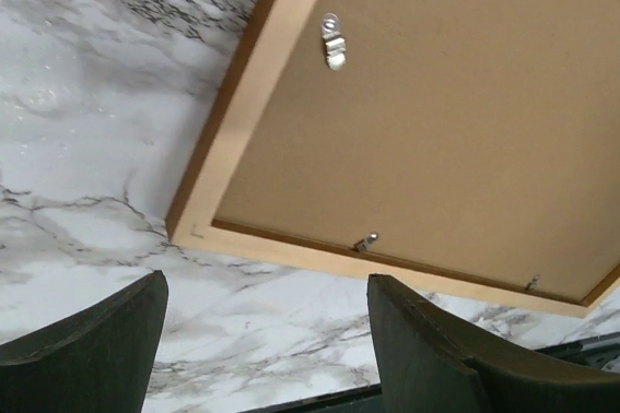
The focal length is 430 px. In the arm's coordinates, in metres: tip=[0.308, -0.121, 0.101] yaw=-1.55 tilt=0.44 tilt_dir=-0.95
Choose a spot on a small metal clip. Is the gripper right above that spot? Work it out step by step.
Small metal clip: pixel (362, 247)
Where the gripper would land: (222, 192)
Gap right in the image: about 0.087 m
Gap up in the image: about -0.066 m
Image right, in the arm's axes = (cos(yaw), sin(yaw)) = (cos(-1.55), sin(-1.55)) = (0.021, -1.000)
Image up, in the arm's axes = (-sin(yaw), cos(yaw)) = (1.000, 0.021)
Move = gap right * image right + gap up * image up = 0.087 * (0.021, -1.000) + (-0.066) * (1.000, 0.021) = (-0.064, -0.088) m
Goal = tip + move = (0.308, -0.121) + (-0.064, -0.088) = (0.244, -0.209) m
Length of the move = sqrt((-0.064)^2 + (-0.088)^2) = 0.109 m
Lined up (within 0.02 m)? 0.109 >= 0.02, so no
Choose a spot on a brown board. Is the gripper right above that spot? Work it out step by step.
Brown board: pixel (468, 138)
Where the gripper would land: (222, 192)
Gap right in the image: about 0.148 m
Gap up in the image: about 0.000 m
Image right, in the arm's axes = (cos(yaw), sin(yaw)) = (cos(-1.55), sin(-1.55)) = (0.021, -1.000)
Image up, in the arm's axes = (-sin(yaw), cos(yaw)) = (1.000, 0.021)
Move = gap right * image right + gap up * image up = 0.148 * (0.021, -1.000) + 0.000 * (1.000, 0.021) = (0.003, -0.148) m
Goal = tip + move = (0.308, -0.121) + (0.003, -0.148) = (0.311, -0.269) m
Length of the move = sqrt(0.003^2 + (-0.148)^2) = 0.148 m
Lined up (within 0.02 m)? 0.148 >= 0.02, so no
